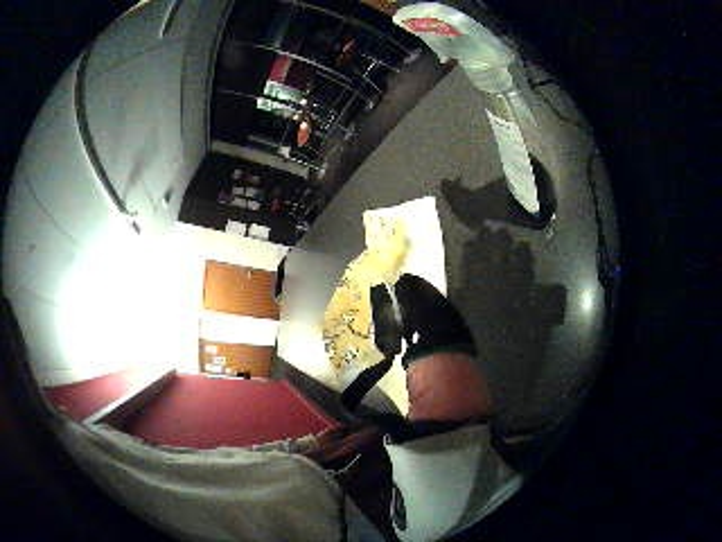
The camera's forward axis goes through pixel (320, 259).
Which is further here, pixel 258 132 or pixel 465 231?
pixel 258 132

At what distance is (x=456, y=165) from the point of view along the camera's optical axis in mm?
220

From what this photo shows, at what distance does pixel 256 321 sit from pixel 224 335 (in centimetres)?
84.8

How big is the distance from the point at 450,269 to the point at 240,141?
4.957m

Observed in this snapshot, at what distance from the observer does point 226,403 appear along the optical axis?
1.657 meters

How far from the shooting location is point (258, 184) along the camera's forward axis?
12.516 feet

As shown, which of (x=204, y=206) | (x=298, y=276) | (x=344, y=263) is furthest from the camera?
(x=204, y=206)

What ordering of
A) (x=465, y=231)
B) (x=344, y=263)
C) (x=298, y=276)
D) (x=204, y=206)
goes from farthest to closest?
(x=204, y=206), (x=298, y=276), (x=344, y=263), (x=465, y=231)

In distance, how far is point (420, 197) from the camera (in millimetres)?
288

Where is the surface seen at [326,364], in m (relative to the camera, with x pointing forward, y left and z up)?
(0.471, -0.017, -0.316)

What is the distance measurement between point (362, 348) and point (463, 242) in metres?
0.249

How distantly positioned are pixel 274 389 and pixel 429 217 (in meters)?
3.330

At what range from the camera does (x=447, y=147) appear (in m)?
0.235

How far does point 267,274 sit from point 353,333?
382.2cm

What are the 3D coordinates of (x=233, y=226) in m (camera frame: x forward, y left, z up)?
(3.384, 1.811, 0.676)

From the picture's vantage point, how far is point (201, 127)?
2583 millimetres

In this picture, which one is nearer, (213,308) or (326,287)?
(326,287)

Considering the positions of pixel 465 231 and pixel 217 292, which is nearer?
pixel 465 231

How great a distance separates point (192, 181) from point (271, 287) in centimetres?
308.5

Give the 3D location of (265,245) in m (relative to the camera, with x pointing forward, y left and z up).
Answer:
(3.839, 1.246, 0.322)

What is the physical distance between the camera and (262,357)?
4041mm

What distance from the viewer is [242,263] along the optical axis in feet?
12.042

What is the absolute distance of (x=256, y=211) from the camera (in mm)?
3509
